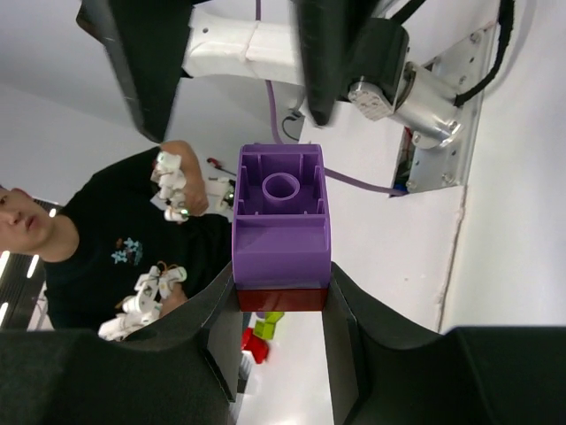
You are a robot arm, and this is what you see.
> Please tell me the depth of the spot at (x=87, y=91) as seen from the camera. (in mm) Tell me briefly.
The camera is 1751 mm from the spot at (x=87, y=91).
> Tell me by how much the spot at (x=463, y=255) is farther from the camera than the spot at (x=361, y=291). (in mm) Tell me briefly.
The gap is 242 mm.
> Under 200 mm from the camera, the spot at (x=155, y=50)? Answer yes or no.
yes
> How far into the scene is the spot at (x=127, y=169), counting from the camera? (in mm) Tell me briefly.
Roughly 1076 mm.
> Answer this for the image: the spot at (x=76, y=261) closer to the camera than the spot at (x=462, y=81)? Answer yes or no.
no
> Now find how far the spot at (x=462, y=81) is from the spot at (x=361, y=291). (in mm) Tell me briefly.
They're about 402 mm apart.
